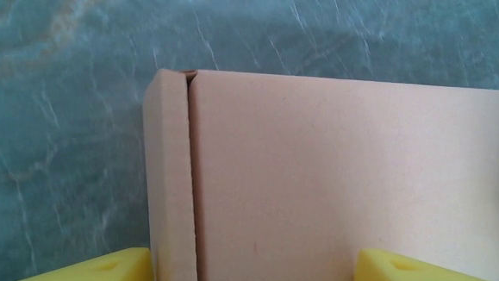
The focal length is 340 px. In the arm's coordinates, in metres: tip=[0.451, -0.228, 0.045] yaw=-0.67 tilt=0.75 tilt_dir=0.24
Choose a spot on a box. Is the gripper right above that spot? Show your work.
Box: at (281, 174)
Going straight down, the gripper lands at: (253, 264)
Gap right in the picture ≈ 0.005 m
Gap up in the picture ≈ 0.024 m
Picture right, in the arm's axes = (cos(yaw), sin(yaw)) = (cos(-0.67), sin(-0.67)) = (0.784, -0.621)
Picture up, in the arm's axes = (-sin(yaw), cos(yaw)) = (0.621, 0.784)
Move = gap right · picture right + gap up · picture up = 0.005 · (0.784, -0.621) + 0.024 · (0.621, 0.784) = (0.019, 0.016) m
New position = tip + move = (0.451, -0.228) + (0.019, 0.016) = (0.470, -0.212) m
Length of the move = √(0.019² + 0.016²) = 0.025 m
Lined up (within 0.02 m)? 0.025 ≥ 0.02, so no
